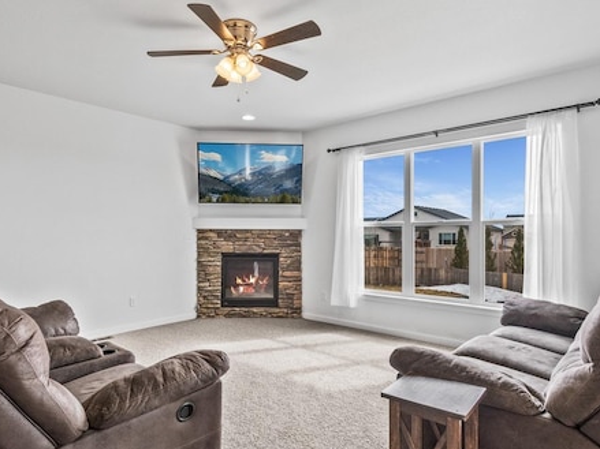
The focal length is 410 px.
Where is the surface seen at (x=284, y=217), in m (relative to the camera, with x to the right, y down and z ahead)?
(-0.23, -0.09, 5.70)

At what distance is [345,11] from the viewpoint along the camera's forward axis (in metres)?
2.67

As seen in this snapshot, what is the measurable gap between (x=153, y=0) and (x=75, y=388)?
2.26 m

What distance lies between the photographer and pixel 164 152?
17.4 feet

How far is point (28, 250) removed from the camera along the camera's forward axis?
3964 mm

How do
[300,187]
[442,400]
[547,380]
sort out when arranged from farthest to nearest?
[300,187]
[547,380]
[442,400]

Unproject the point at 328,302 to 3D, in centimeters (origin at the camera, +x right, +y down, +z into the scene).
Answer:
(37, 105, 546)

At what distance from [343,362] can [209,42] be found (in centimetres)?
293

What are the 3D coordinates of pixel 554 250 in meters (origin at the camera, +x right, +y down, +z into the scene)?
(2.20, 0.23, 3.72)

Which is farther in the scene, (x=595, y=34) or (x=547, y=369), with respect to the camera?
(x=595, y=34)

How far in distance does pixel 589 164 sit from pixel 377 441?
299 cm

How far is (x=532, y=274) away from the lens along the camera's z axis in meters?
3.82

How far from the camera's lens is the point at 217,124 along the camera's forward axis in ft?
17.7

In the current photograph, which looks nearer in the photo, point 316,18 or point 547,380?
point 547,380

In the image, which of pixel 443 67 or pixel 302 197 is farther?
pixel 302 197

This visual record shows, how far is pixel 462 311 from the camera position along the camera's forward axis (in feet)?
14.3

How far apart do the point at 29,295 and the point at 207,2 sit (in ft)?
11.0

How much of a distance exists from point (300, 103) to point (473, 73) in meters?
1.70

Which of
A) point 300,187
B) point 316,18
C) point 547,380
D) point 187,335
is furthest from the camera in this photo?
point 300,187

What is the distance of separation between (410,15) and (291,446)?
2.76 meters

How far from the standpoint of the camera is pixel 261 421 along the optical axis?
2.54 meters

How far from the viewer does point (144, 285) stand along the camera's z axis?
5.02m

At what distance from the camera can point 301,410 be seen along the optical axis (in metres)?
2.71
